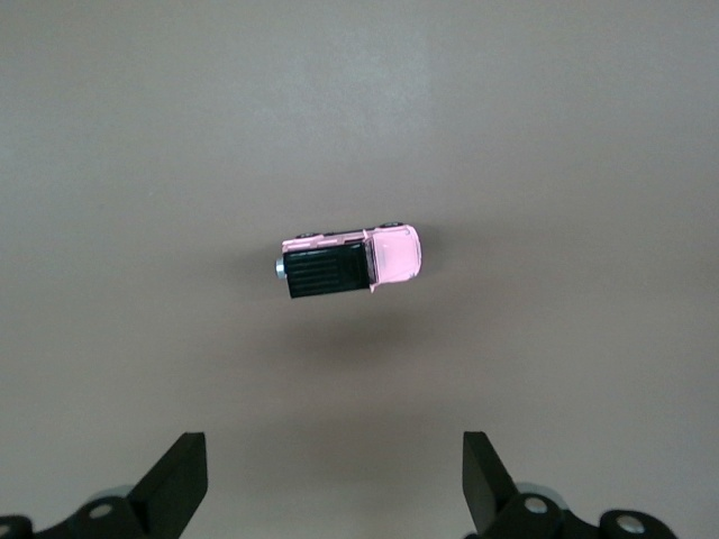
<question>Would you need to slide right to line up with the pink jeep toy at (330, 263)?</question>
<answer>No</answer>
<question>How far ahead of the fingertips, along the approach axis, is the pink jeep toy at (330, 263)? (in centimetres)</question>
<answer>I'd say 21.9 cm.</answer>
